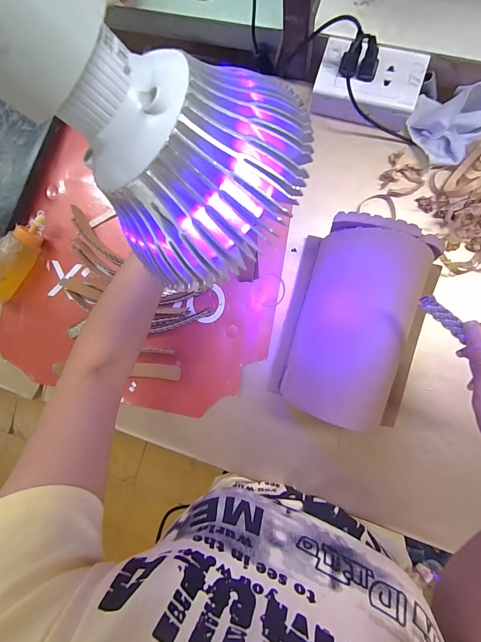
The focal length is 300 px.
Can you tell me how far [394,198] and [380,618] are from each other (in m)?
0.414

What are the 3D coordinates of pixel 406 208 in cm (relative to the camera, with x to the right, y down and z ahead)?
(21.1, -14.3, 38.2)

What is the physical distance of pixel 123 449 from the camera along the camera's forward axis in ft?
3.904

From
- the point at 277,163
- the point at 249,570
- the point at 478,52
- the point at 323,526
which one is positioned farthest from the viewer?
the point at 478,52

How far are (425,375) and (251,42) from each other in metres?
0.484

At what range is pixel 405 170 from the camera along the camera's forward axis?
37.8cm

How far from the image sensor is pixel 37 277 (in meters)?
0.455

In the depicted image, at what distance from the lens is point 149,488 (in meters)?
1.187

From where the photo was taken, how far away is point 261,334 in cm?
40.4

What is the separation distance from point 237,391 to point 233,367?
0.033 m

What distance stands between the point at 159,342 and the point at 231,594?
11.36 inches

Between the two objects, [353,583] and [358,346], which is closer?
[353,583]

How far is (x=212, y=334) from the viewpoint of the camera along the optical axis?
16.28 inches

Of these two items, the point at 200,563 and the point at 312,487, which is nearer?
the point at 200,563

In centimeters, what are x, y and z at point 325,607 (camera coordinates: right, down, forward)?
(5.6, 18.8, 19.8)

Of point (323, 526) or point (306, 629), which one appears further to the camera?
point (323, 526)

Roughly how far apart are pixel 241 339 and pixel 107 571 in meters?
0.268

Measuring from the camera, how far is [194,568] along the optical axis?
19.6 cm

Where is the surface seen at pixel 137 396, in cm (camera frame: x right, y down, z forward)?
(-14.6, 10.7, 42.8)

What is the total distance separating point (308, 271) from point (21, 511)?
0.348 meters

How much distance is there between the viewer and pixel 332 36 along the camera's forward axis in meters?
0.362

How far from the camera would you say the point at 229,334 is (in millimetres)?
408

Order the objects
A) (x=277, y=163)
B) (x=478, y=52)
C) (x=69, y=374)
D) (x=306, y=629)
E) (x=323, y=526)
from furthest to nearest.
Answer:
(x=478, y=52) > (x=69, y=374) > (x=323, y=526) > (x=306, y=629) > (x=277, y=163)
